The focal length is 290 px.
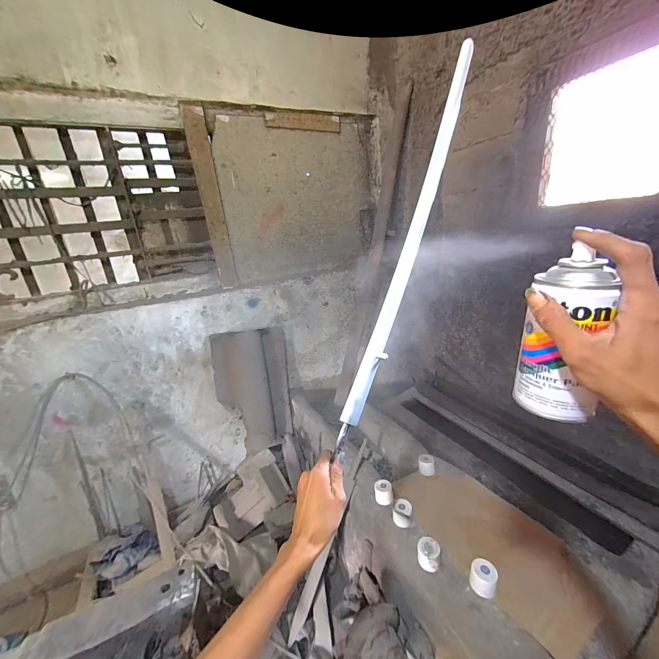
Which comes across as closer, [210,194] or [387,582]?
[387,582]

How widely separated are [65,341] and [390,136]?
1977mm

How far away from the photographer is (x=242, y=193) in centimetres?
153.4

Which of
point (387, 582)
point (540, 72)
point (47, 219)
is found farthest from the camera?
point (47, 219)

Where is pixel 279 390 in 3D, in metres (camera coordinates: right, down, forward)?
(-0.304, 0.371, 1.775)

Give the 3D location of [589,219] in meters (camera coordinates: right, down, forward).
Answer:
(1.008, -0.427, 1.139)

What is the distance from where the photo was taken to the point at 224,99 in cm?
142.5

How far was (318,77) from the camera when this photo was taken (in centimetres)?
157.3

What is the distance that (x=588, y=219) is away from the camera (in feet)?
3.739

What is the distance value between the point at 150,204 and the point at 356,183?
3.836 ft

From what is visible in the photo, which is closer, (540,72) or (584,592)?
(584,592)

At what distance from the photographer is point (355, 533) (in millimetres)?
1203

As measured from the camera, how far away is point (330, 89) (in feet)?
5.326

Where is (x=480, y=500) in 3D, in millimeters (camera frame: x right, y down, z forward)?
(536, 608, 1047)

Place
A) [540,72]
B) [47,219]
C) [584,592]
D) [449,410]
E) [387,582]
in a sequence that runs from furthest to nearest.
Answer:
[449,410] → [47,219] → [540,72] → [387,582] → [584,592]

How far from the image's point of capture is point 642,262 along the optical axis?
20.8 cm

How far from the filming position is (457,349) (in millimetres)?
1819

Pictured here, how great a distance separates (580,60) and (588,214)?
523 millimetres

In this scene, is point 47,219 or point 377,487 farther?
point 47,219

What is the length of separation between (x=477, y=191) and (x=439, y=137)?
1135 mm

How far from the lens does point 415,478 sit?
3.976ft

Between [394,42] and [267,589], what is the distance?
2.420 meters

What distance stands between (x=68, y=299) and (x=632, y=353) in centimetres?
175.5
